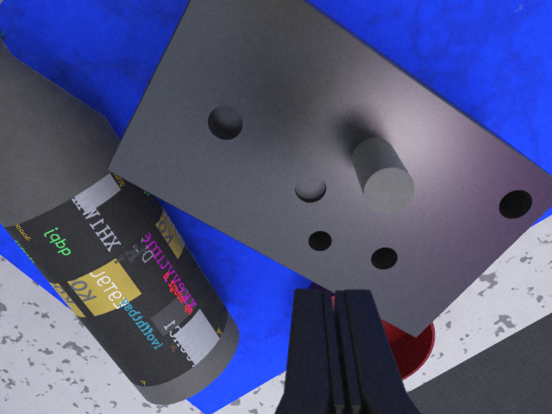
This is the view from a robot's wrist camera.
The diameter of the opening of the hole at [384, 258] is 0.4 inches.
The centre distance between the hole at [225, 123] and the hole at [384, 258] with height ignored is 3.1 inches.
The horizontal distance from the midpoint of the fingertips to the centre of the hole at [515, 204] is 2.9 inches.
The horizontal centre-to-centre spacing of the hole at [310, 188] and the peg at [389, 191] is 1.0 inches.
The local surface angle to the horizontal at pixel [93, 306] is 8 degrees.
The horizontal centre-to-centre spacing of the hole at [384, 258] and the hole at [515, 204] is 2.0 inches.
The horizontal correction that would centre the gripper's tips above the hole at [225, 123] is 1.6 inches.
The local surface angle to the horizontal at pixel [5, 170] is 26 degrees.
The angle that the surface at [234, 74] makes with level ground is 0 degrees.
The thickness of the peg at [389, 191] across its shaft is 0.6 inches.
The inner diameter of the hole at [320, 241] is 0.4 inches.
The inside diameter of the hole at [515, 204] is 0.5 inches.
